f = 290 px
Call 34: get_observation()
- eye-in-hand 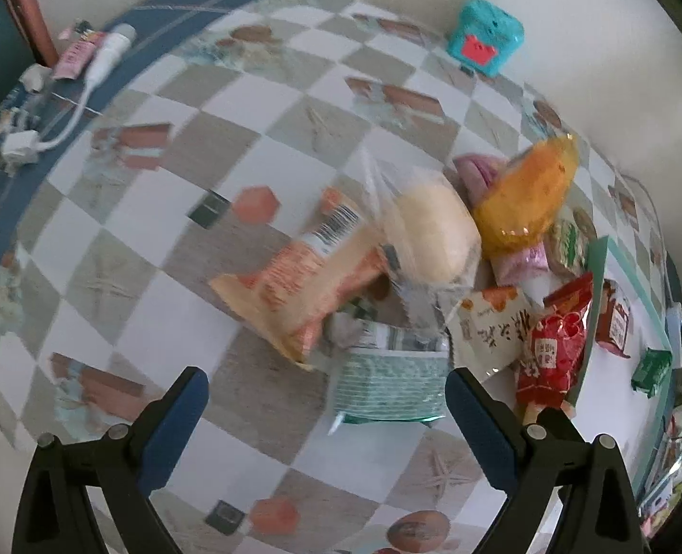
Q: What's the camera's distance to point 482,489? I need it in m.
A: 0.153 m
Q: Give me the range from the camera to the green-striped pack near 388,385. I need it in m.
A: 0.137 m
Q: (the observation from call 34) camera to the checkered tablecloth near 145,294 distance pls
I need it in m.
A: 0.151 m
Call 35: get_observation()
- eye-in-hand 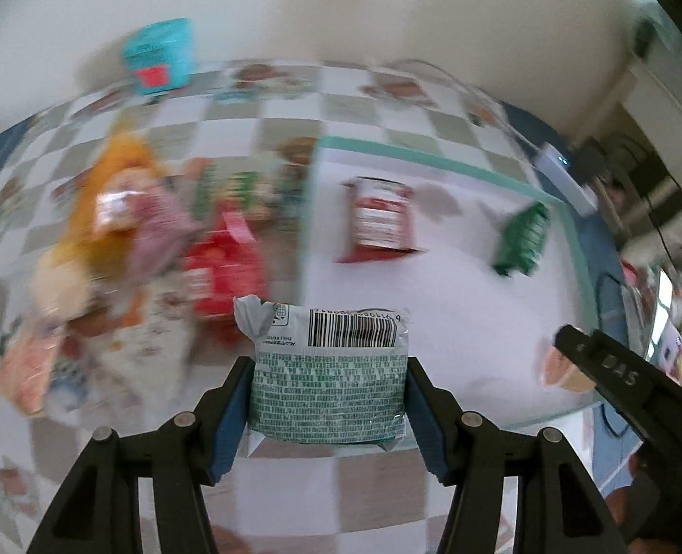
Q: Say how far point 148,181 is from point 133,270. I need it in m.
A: 0.060 m
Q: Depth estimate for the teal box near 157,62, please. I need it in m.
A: 0.222 m
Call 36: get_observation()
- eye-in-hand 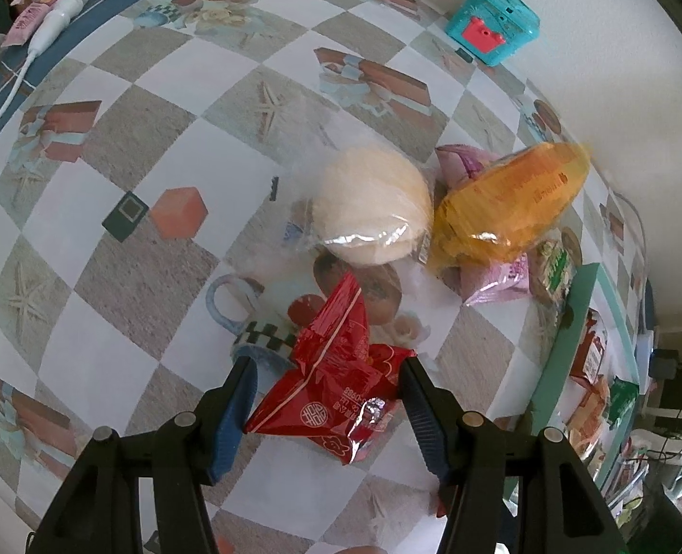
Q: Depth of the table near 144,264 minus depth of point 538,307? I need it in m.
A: -0.077 m
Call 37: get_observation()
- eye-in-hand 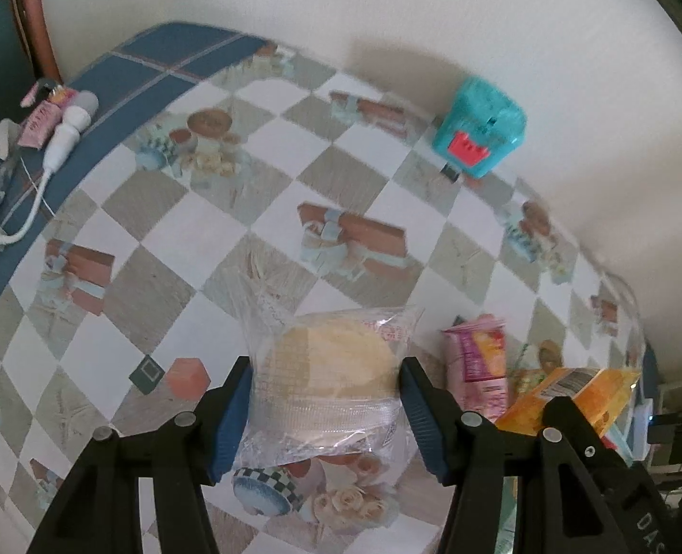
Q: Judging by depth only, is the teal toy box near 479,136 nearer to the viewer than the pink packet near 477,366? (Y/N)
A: N
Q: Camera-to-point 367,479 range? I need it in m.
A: 0.169 m
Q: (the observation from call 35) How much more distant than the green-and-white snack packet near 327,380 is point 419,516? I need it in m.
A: 0.057 m
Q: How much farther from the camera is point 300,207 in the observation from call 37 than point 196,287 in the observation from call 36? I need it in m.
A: 0.098 m
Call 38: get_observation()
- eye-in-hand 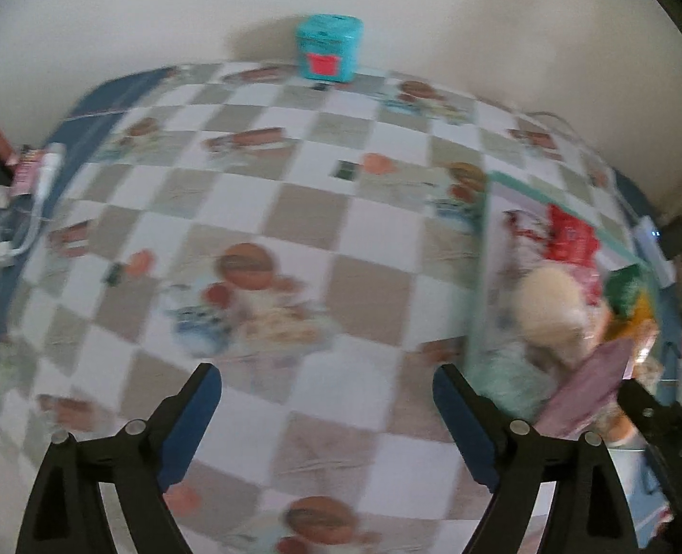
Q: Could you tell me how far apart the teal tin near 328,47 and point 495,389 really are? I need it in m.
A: 0.388 m
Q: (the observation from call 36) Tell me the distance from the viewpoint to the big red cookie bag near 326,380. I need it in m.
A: 0.099 m
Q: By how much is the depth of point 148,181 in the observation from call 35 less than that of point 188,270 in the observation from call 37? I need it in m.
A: 0.034 m
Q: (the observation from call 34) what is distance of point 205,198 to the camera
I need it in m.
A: 0.173 m
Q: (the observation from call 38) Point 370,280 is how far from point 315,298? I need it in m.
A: 0.043 m
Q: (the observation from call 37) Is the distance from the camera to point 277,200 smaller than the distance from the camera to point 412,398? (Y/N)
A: N
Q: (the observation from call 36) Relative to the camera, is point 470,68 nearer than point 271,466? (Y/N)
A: N
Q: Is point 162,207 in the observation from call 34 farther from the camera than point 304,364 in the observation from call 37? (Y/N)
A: Y
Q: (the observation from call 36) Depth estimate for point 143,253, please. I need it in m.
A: 0.121 m
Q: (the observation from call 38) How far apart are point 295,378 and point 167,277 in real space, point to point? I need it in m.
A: 0.132 m
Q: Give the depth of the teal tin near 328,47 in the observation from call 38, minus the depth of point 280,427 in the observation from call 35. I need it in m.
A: 0.189 m
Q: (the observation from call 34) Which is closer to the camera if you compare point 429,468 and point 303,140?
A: point 429,468
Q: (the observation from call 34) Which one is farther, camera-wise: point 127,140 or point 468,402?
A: point 127,140
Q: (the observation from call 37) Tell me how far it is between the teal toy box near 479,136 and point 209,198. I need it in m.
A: 0.251 m
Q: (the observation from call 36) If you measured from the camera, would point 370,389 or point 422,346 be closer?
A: point 370,389
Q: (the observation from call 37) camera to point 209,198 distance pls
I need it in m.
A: 0.211 m
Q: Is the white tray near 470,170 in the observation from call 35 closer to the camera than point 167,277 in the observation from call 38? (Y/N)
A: N
